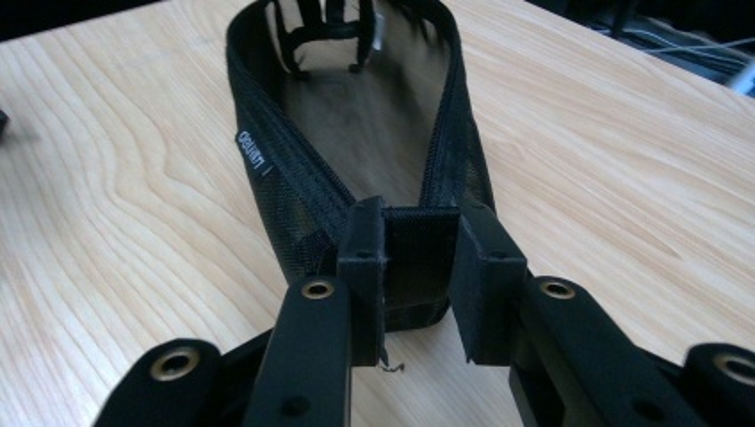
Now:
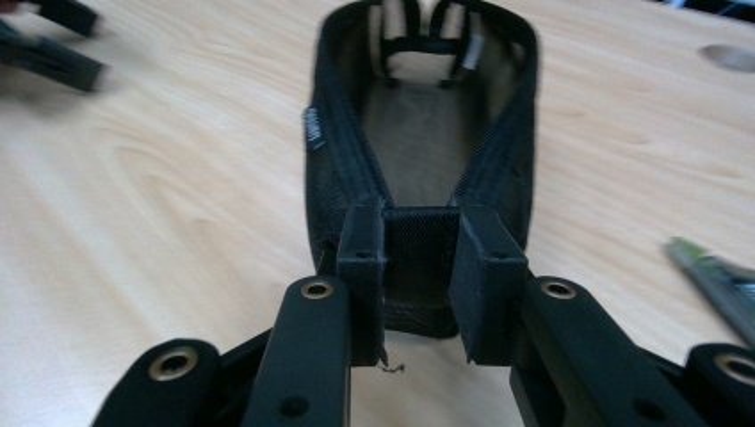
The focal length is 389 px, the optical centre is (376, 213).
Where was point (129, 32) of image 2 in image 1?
[57, 135]
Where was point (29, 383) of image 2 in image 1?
out of view
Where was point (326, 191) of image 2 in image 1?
moved
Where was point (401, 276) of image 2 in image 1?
moved
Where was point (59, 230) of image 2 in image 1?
out of view
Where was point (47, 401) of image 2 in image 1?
out of view
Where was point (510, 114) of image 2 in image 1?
moved
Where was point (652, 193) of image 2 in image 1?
out of view
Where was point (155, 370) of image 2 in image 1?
on the gripper
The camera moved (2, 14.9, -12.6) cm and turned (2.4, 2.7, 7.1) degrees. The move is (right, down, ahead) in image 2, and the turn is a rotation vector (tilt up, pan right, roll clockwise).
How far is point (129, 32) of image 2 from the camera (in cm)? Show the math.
In image 1: (57, 135)
Lens distortion: small
With the camera's turn undone = (57, 135) rotated by (-2.4, -2.7, -7.1) degrees = (20, 191)
Parallax in y = 191 - 32 = 159 px
Pixels from centre = 191 - 213 = -22 px
Depth = (focal length * move down - pixels from centre * move ahead) / parallax = (389 * 14.9 - (-22) * (-12.6)) / 159 = (5796.1 - 277.2) / 159 = 5518.9 / 159 = 34.7 cm
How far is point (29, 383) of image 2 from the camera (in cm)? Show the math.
In image 1: out of view, so can't triangulate
Estimated depth: about 14.6 cm
